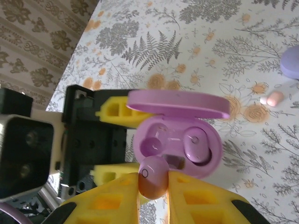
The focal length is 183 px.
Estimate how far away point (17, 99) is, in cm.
10.8
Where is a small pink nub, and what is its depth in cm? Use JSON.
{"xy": [272, 97], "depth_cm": 24.3}
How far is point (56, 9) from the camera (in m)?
0.581
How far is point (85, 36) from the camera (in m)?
0.571
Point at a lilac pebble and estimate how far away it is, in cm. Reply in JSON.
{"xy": [289, 63], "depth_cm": 23.3}
